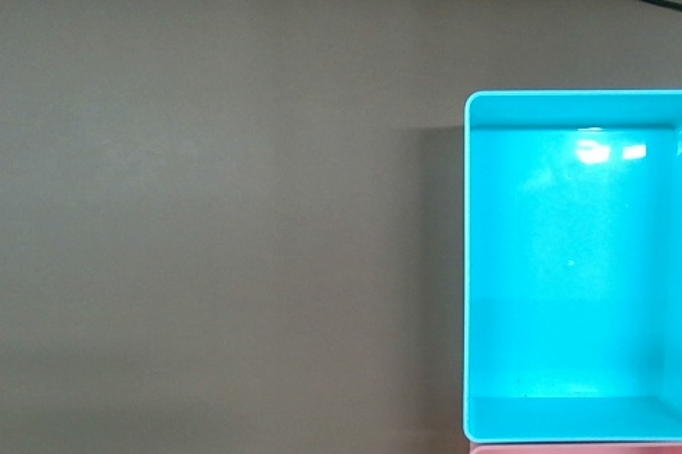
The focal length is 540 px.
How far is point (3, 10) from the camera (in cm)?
56.3
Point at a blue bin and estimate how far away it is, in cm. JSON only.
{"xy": [600, 191], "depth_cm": 57.6}
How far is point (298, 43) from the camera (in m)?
0.563
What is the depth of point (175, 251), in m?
0.590
